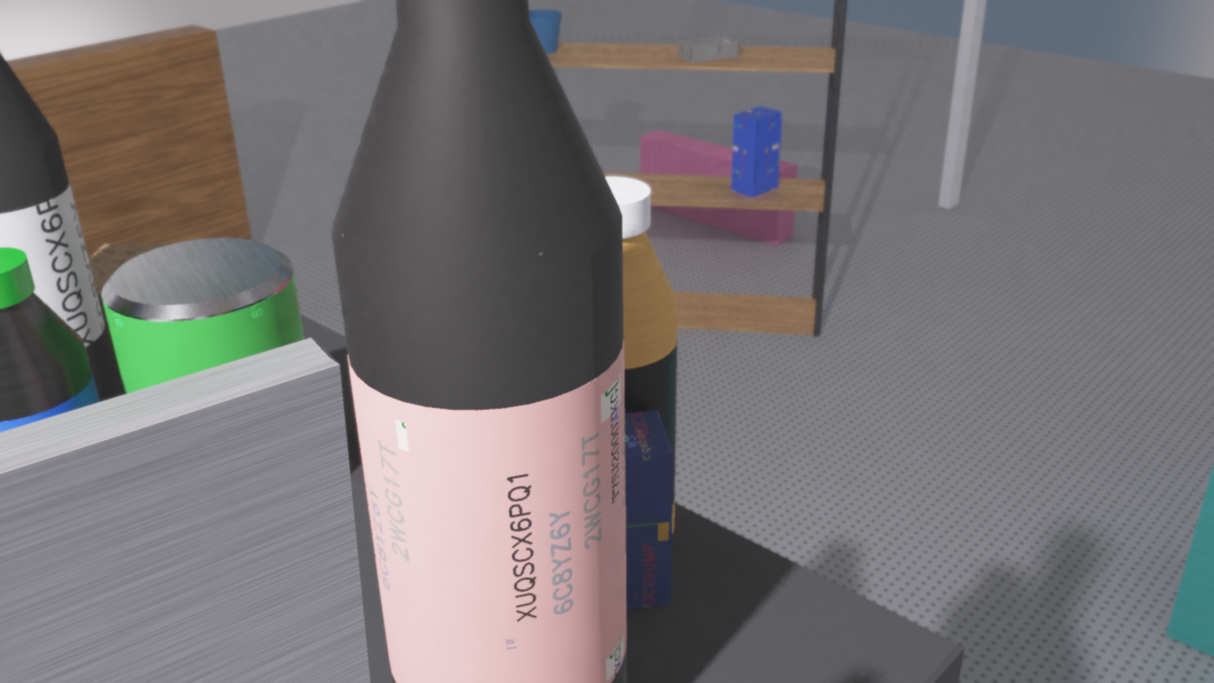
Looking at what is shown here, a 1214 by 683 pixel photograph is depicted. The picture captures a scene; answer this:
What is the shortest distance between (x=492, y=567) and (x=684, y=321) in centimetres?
225.7

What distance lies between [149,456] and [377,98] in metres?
0.150

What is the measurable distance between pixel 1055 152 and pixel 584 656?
3.590 meters

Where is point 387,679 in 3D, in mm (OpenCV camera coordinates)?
(-79, 121, 409)

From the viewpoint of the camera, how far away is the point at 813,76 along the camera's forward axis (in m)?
4.394

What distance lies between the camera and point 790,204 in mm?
2383

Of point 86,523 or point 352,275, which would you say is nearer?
point 86,523

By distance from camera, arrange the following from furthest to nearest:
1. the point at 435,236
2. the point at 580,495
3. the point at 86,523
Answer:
the point at 580,495
the point at 435,236
the point at 86,523

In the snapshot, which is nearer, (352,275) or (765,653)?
(352,275)

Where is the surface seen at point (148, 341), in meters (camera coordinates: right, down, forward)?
(-0.175, 0.000, 0.437)

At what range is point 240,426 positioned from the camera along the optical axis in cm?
15.3

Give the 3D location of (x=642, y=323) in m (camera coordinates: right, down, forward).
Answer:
(0.013, -0.007, 0.419)

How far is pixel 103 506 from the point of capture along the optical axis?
146 mm

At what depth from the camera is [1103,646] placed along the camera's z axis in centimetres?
163.9

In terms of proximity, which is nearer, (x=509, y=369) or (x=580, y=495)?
(x=509, y=369)

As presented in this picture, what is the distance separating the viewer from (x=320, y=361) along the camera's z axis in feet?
0.516

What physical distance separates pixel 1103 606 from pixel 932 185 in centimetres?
182.4

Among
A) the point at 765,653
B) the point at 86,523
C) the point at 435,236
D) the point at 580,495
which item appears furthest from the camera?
the point at 765,653

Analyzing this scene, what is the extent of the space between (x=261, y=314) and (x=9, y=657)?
1.013 feet

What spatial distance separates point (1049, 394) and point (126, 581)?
2310 mm

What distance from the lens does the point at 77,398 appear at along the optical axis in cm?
43.8

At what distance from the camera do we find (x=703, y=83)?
4.330 meters

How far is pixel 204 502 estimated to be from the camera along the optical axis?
155 millimetres
